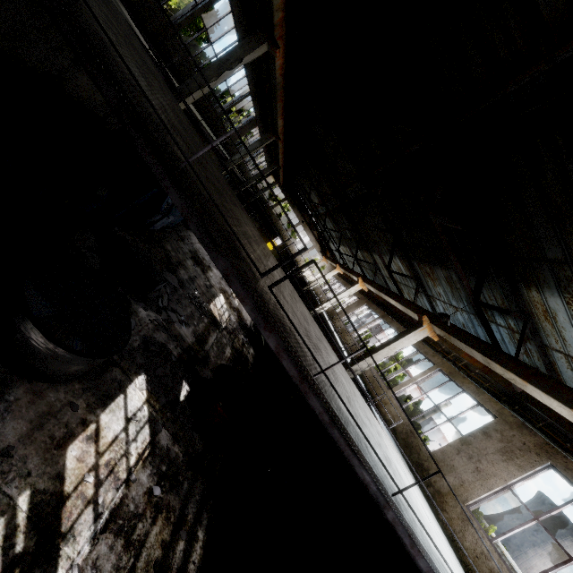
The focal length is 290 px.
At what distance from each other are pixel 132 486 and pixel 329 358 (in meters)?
4.29

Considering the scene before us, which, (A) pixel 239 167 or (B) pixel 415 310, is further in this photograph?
(A) pixel 239 167

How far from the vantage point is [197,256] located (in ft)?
50.9

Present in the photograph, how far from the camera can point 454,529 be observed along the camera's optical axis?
7906 mm

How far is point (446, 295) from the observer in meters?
13.4

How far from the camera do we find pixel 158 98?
429cm

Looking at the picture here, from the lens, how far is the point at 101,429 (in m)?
5.14

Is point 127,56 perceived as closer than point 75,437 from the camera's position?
Yes

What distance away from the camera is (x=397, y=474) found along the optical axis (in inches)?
217

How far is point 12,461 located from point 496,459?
11.7 meters

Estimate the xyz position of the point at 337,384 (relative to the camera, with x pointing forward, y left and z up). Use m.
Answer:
(4.82, -0.87, -1.65)

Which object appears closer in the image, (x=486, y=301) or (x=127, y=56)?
(x=127, y=56)

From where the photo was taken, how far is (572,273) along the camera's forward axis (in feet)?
21.0

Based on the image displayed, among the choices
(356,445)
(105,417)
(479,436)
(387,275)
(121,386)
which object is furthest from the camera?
(387,275)

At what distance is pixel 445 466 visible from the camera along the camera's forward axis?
9.53 meters

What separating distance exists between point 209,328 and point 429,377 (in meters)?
10.5

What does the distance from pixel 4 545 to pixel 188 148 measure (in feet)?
17.8

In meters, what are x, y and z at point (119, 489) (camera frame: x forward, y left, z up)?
(4.84, 2.82, -3.43)

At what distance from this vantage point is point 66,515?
13.1 feet

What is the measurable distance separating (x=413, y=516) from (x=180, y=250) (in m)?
12.8

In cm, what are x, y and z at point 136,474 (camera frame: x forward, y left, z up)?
(528, 276, -346)

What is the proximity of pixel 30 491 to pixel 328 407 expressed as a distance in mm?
4111

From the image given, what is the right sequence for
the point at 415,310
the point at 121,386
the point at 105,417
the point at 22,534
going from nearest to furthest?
the point at 22,534
the point at 105,417
the point at 121,386
the point at 415,310
